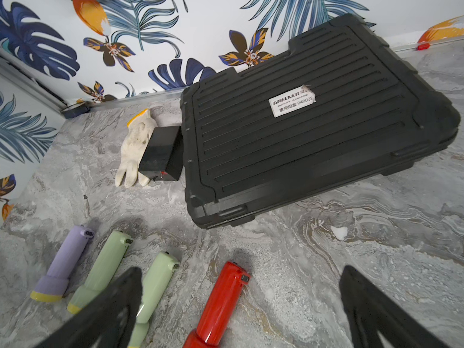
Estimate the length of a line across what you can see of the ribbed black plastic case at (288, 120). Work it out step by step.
Actual size ~ 35.2 cm
Endpoints: (183, 155), (419, 77)
Apparent size = sqrt((419 - 183)**2 + (155 - 77)**2) = 249 px
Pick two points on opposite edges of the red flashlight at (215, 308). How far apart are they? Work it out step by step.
Actual size ~ 3.4 cm
Endpoints: (206, 304), (230, 316)
Apparent size = sqrt((230 - 206)**2 + (316 - 304)**2) = 27 px
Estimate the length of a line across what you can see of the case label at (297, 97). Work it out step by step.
Actual size ~ 6.6 cm
Endpoints: (271, 108), (312, 92)
Apparent size = sqrt((312 - 271)**2 + (108 - 92)**2) = 44 px
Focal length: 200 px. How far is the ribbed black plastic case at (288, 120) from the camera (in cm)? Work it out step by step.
Depth = focal length * actual size / apparent size = 200 * 35.2 / 249 = 28.3 cm
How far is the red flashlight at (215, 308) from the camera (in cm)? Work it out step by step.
Depth = focal length * actual size / apparent size = 200 * 3.4 / 27 = 25.2 cm
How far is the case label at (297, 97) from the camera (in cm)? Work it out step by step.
Depth = focal length * actual size / apparent size = 200 * 6.6 / 44 = 30.0 cm
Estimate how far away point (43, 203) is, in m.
0.52
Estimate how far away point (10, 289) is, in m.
0.42
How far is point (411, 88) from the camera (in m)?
0.26
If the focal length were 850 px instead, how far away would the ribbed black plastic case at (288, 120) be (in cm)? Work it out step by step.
Depth = focal length * actual size / apparent size = 850 * 35.2 / 249 = 120.2 cm
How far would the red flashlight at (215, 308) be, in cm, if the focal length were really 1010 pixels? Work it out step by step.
Depth = focal length * actual size / apparent size = 1010 * 3.4 / 27 = 127.2 cm
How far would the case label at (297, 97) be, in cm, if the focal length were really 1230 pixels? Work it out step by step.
Depth = focal length * actual size / apparent size = 1230 * 6.6 / 44 = 184.5 cm
